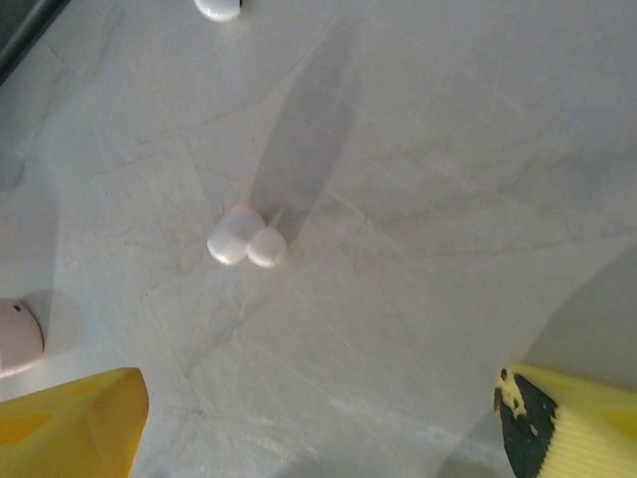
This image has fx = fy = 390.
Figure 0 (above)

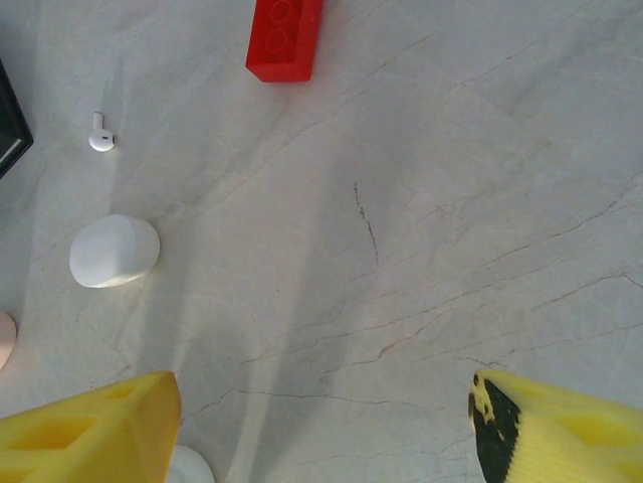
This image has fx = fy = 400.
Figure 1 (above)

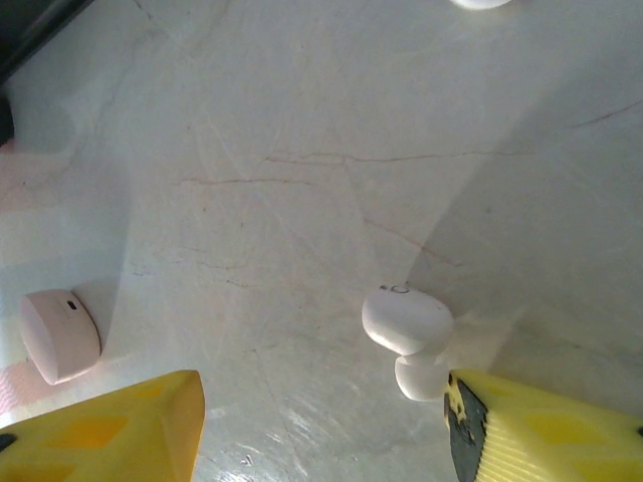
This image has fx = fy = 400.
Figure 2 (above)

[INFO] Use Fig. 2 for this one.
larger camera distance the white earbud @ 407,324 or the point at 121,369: point at 121,369
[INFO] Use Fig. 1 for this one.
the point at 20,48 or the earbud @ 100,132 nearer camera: earbud @ 100,132
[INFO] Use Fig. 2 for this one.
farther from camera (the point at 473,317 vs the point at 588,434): point at 473,317
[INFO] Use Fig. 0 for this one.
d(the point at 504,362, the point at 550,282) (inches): 1
